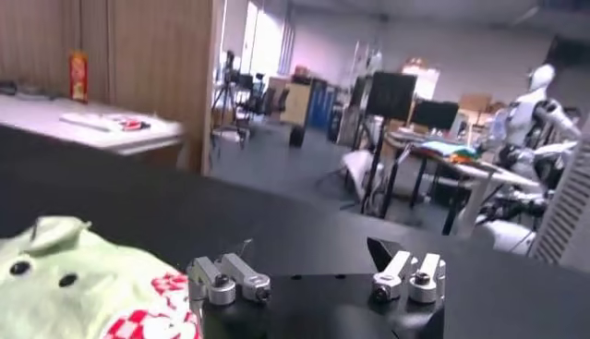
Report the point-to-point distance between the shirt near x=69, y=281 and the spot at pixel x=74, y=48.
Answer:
That's roughly 1.859 m.
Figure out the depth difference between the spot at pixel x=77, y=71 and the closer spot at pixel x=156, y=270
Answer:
by 1.035 m
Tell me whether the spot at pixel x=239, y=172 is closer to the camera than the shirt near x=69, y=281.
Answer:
No.
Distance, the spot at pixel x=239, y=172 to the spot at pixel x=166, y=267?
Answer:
3.169 m or so.
